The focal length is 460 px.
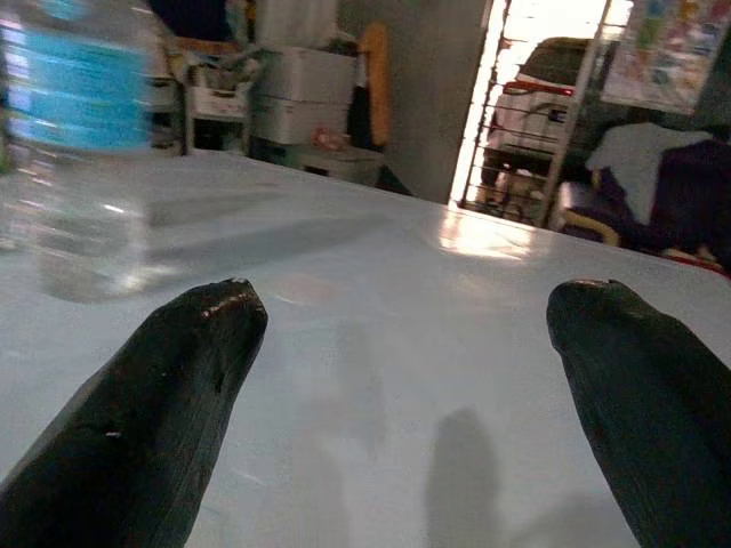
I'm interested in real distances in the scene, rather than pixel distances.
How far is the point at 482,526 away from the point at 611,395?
0.115 metres

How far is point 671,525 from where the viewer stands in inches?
2.53

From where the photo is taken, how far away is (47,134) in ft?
0.736

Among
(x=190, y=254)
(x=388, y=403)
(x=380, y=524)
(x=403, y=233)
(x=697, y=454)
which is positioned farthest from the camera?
(x=403, y=233)

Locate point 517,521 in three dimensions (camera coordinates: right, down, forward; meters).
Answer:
(0.057, 0.095, 0.172)

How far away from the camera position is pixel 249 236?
418 mm

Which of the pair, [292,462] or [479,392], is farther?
[479,392]

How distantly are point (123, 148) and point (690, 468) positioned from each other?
272 mm

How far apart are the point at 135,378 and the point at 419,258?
0.388m

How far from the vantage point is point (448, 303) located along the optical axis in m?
0.352

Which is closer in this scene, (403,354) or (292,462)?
(292,462)

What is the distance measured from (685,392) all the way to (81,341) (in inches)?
9.89

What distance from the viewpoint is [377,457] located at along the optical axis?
19.0 cm

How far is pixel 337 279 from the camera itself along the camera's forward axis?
0.359 metres

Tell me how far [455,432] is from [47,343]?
20.1 centimetres

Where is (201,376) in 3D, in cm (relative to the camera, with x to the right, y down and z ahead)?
(-2.5, 1.7, 7.2)

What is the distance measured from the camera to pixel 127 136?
0.249 meters

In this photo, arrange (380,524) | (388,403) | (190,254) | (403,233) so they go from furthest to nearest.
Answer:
(403,233)
(190,254)
(388,403)
(380,524)

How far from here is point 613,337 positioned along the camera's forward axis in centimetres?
8.0

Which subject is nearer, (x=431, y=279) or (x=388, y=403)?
(x=388, y=403)

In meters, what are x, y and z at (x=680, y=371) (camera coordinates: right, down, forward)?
(0.046, 0.015, 0.067)

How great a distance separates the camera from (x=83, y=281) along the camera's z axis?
26.6cm

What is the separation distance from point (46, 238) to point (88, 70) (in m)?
0.094
